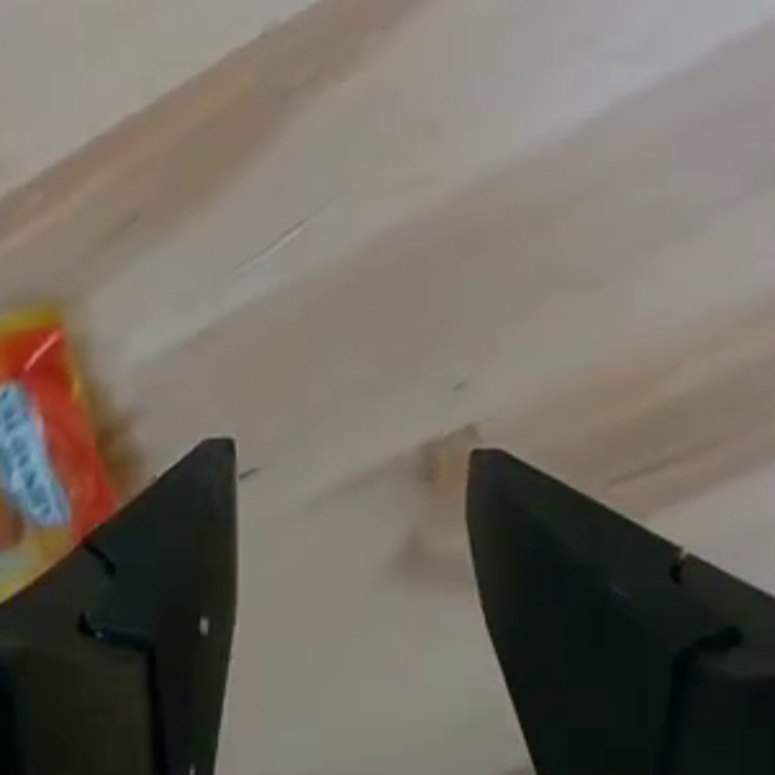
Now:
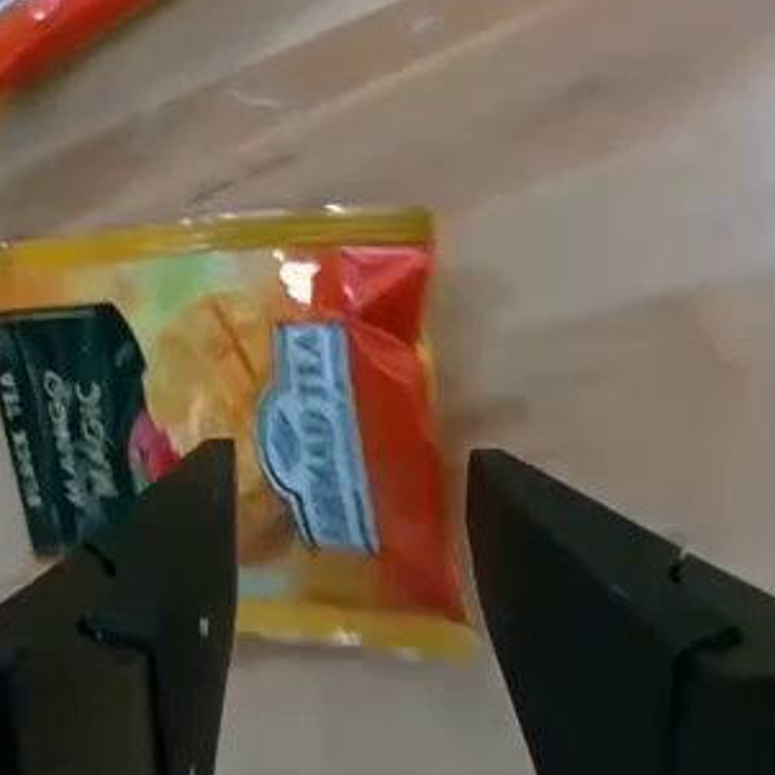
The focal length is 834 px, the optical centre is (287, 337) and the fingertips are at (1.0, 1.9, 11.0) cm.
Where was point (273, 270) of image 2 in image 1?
out of view
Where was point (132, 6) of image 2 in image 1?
out of view
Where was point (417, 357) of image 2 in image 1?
[71, 393]
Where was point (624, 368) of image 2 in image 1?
[193, 375]
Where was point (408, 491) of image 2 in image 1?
[80, 476]
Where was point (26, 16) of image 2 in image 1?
out of view
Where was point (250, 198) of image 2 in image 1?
out of view
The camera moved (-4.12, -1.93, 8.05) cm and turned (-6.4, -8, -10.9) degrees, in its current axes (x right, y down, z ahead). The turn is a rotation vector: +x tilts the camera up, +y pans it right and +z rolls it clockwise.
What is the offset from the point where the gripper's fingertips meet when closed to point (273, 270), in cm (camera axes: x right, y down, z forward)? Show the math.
Same point in image 1: out of view, so can't triangulate
Depth by eye ≈ 12.7 cm
Right of the camera = (x - centre x) * depth / focal length = (273 - 287) * 12.7 / 834 = -0.2 cm
Down from the camera = (y - centre y) * depth / focal length = (270 - 337) * 12.7 / 834 = -1.0 cm
From the fingertips = (right, down, depth) - fingertips = (-0.2, -1.0, 12.7) - (1.0, 1.9, 11.0) = (-1.2, -2.9, 1.7) cm
Between the fingers? no
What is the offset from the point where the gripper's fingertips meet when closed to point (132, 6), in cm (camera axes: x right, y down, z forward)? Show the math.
Same point in image 1: out of view, so can't triangulate
Depth by eye ≈ 12.3 cm
Right of the camera = (x - centre x) * depth / focal length = (132 - 287) * 12.3 / 834 = -2.3 cm
Down from the camera = (y - centre y) * depth / focal length = (6 - 337) * 12.3 / 834 = -4.9 cm
From the fingertips = (right, down, depth) - fingertips = (-2.3, -4.9, 12.3) - (1.0, 1.9, 11.0) = (-3.3, -6.8, 1.3) cm
Between the fingers? no
